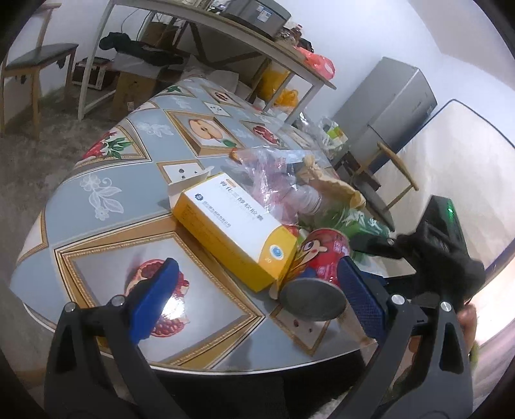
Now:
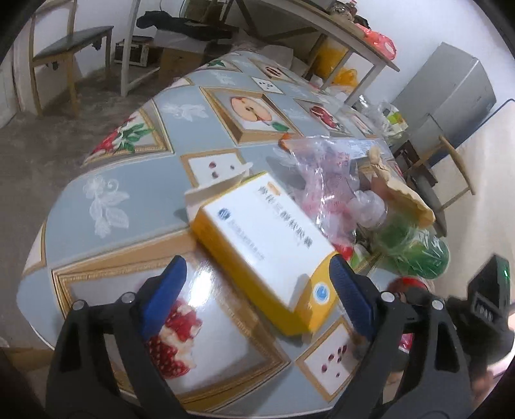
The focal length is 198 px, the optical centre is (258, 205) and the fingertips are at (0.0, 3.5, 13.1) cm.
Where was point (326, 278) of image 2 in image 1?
[278, 243]
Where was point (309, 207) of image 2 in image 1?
[258, 196]
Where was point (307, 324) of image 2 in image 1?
[271, 274]
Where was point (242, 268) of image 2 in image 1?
[215, 235]
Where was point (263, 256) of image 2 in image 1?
[229, 224]
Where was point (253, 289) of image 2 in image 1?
[224, 252]
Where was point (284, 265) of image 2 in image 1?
[245, 231]
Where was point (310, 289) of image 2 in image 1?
[267, 249]
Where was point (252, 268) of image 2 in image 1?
[223, 233]
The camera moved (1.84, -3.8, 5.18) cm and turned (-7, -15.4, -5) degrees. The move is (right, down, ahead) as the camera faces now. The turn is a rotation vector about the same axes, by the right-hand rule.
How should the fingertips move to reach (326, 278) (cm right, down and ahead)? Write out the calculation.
In image 1: (278, 243)
Lens distortion: too large to triangulate
Depth by eye: about 13.8 cm
Right of the camera: about 5.2 cm
Down from the camera: about 5.6 cm
Offset = (right, down, depth) - fingertips = (5.2, 5.6, 13.8) - (0.0, 3.5, 13.1) = (5.2, 2.1, 0.7) cm
Is that point where the fingertips would close? no
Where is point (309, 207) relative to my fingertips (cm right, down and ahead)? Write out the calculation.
In image 1: (258, 196)
Lens distortion: small
With the camera's turn undone = (258, 196) rotated by (7, 15.4, 5) degrees = (315, 173)
Disparity in y = 173 - 207 = -34 px
Pixels from centre = 173 - 205 = -32 px
Depth = (focal length * move down - pixels from centre * move ahead) / disparity = (198 * (-3.8) - (-32) * 5.18) / (-34) = (-752.4 - (-165.76)) / (-34) = -586.64 / (-34) = 17.3 cm
Right of the camera = (x - centre x) * depth / focal length = (309 - 258) * 17.3 / 198 = 4.5 cm
Down from the camera = (y - centre y) * depth / focal length = (207 - 205) * 17.3 / 198 = 0.2 cm
Offset = (right, down, depth) - fingertips = (4.5, 0.2, 17.3) - (0.0, 3.5, 13.1) = (4.5, -3.3, 4.2) cm
Is that point where the fingertips would close? no
